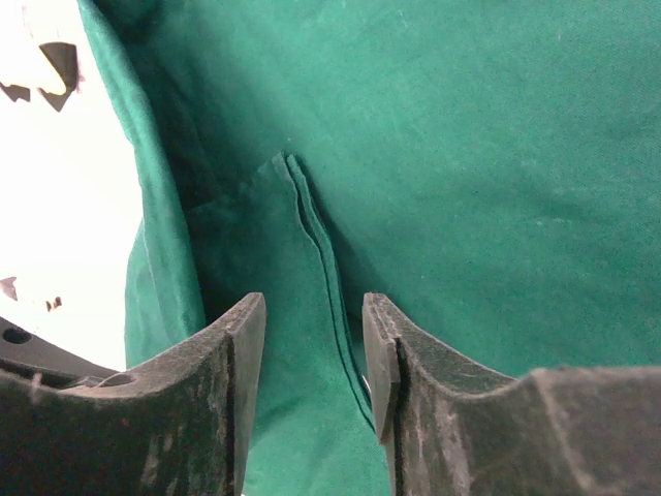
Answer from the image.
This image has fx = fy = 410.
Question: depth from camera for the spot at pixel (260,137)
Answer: Close to 27.0 cm.

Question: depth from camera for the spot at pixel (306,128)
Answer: Close to 24.4 cm.

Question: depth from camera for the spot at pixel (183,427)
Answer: Close to 6.0 cm.

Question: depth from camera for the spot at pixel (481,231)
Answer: Close to 18.7 cm.

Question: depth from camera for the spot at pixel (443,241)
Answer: Close to 20.0 cm.

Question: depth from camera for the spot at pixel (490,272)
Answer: Close to 18.8 cm.

